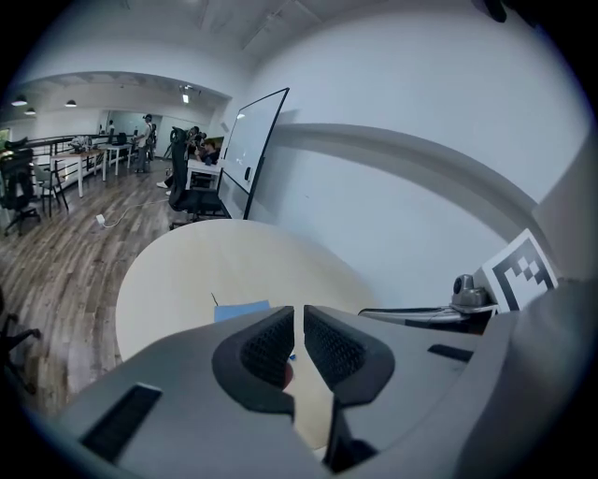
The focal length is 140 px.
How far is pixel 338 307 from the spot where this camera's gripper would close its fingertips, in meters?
0.497

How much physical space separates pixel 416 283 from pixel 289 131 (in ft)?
5.613

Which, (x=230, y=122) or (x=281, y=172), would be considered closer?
(x=281, y=172)

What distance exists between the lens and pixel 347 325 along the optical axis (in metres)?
0.069

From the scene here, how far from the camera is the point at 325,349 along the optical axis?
7.8 cm

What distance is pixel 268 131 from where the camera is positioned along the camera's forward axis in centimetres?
97.7

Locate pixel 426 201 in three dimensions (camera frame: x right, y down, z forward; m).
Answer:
(0.670, -0.187, 0.578)

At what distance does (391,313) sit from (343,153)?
108.1cm

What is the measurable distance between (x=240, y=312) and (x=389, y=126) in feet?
3.408

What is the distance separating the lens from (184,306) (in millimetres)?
299

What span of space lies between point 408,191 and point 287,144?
1241 mm

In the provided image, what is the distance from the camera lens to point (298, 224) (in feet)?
4.014

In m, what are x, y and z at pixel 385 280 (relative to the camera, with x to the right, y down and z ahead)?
(0.507, 0.251, 0.731)

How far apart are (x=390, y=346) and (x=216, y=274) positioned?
0.521 m

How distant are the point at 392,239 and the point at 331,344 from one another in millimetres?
821

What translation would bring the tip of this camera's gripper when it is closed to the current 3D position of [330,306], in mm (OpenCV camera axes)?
(116, 218, 404)

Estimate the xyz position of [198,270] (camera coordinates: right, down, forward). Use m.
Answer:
(-0.344, 0.116, 0.421)

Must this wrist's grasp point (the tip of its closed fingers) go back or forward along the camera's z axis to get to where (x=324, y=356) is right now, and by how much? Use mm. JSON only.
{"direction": "back", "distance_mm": 32}

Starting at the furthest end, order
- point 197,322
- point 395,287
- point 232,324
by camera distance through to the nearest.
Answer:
1. point 395,287
2. point 197,322
3. point 232,324

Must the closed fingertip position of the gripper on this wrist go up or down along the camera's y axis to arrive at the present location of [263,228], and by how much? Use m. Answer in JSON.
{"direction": "up", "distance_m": 0.110}

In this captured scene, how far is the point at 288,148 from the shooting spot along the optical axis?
52.15 inches

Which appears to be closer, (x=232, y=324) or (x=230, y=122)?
(x=232, y=324)

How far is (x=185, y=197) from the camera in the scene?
133.7cm

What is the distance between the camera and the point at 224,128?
2313mm

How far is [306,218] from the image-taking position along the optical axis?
3.814 feet

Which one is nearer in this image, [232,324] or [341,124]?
[232,324]

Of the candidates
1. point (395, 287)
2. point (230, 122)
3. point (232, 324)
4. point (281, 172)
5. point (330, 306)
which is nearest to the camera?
point (232, 324)
